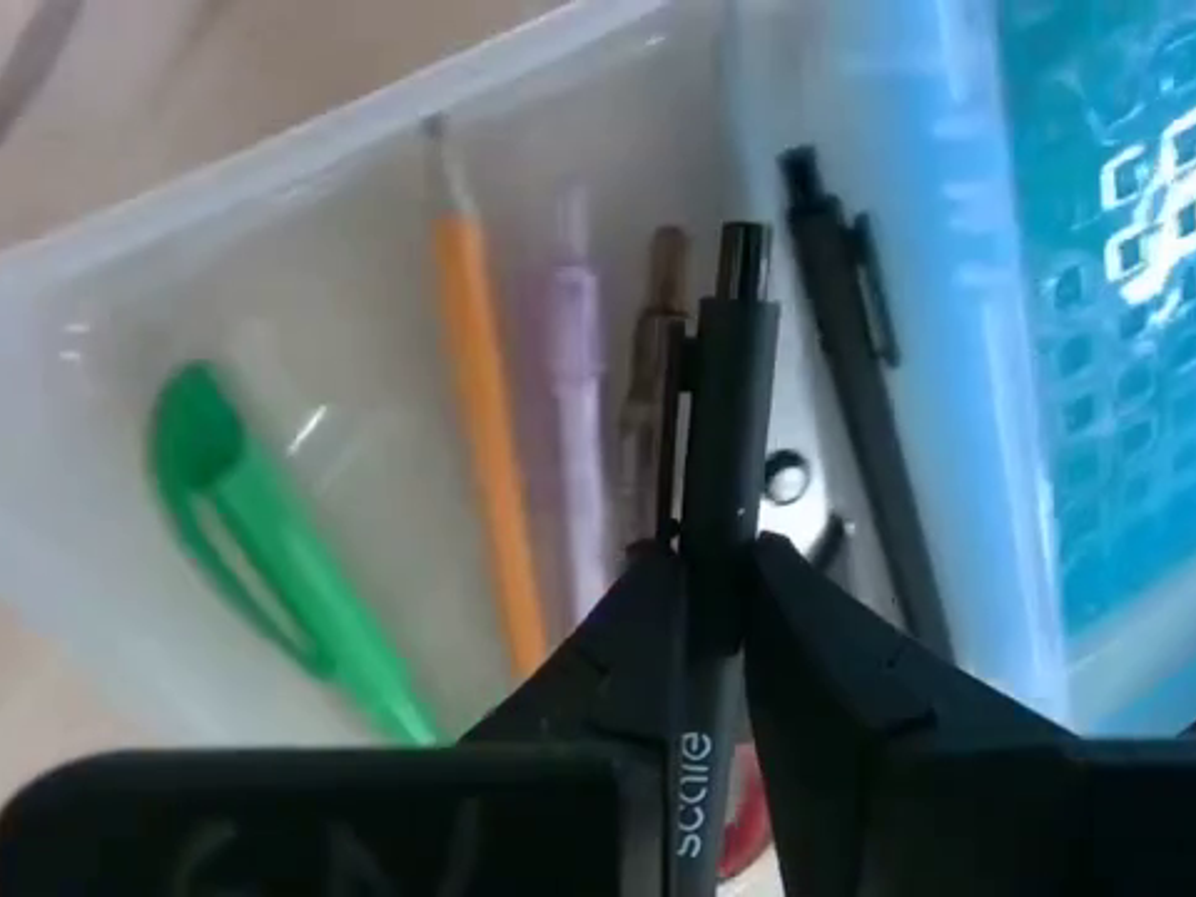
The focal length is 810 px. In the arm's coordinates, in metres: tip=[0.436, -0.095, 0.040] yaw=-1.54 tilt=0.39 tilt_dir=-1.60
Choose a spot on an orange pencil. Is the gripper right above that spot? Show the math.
Orange pencil: at (489, 427)
Where the gripper would land: (631, 480)
Error right in the picture ≈ -0.024 m
Error up in the picture ≈ 0.013 m
Picture right, in the arm's axes = (cos(yaw), sin(yaw)) = (cos(-1.54), sin(-1.54)) = (0.031, -1.000)
Picture up, in the arm's axes = (-sin(yaw), cos(yaw)) = (1.000, 0.031)
Move = error right × picture right + error up × picture up = -0.024 × (0.031, -1.000) + 0.013 × (1.000, 0.031) = (0.012, 0.024) m
Target = tip + move = (0.436, -0.095) + (0.012, 0.024) = (0.448, -0.071) m
Distance to move = √(0.012² + 0.024²) = 0.027 m
Lined up (within 0.02 m)? 0.027 ≥ 0.02, so no
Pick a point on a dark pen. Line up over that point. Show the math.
Dark pen: at (716, 397)
Where the gripper would land: (631, 480)
Error right in the picture ≈ -0.003 m
Error up in the picture ≈ 0.028 m
Picture right, in the arm's axes = (cos(yaw), sin(yaw)) = (cos(-1.54), sin(-1.54)) = (0.031, -1.000)
Picture up, in the arm's axes = (-sin(yaw), cos(yaw)) = (1.000, 0.031)
Move = error right × picture right + error up × picture up = -0.003 × (0.031, -1.000) + 0.028 × (1.000, 0.031) = (0.028, 0.004) m
Target = tip + move = (0.436, -0.095) + (0.028, 0.004) = (0.464, -0.091) m
Distance to move = √(0.028² + 0.004²) = 0.028 m
Lined up before the move (within 0.02 m)? 0.028 ≥ 0.02, so no
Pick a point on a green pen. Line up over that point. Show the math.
Green pen: at (267, 561)
Where the gripper would land: (631, 480)
Error right in the picture ≈ -0.059 m
Error up in the picture ≈ -0.002 m
Picture right, in the arm's axes = (cos(yaw), sin(yaw)) = (cos(-1.54), sin(-1.54)) = (0.031, -1.000)
Picture up, in the arm's axes = (-sin(yaw), cos(yaw)) = (1.000, 0.031)
Move = error right × picture right + error up × picture up = -0.059 × (0.031, -1.000) + (-0.002) × (1.000, 0.031) = (-0.004, 0.059) m
Target = tip + move = (0.436, -0.095) + (-0.004, 0.059) = (0.432, -0.036) m
Distance to move = √((-0.004)² + 0.059²) = 0.059 m
Lined up before the move (within 0.02 m)? 0.059 ≥ 0.02, so no
